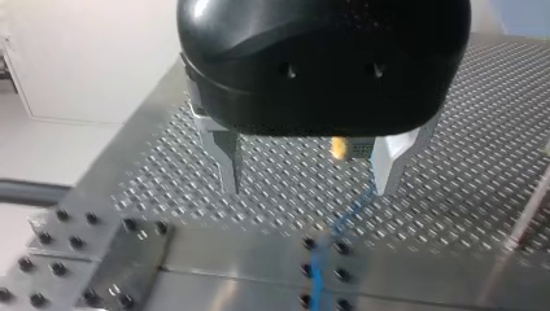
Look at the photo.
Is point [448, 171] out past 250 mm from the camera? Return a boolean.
true
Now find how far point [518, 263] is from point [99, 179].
431 mm
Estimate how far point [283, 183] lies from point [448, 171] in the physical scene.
199 mm
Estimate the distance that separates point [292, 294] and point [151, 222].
154 mm
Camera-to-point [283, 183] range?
444 mm
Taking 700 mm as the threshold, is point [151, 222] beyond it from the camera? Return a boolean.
false
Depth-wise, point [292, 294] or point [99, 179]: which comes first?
point [292, 294]
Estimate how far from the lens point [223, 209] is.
406 mm
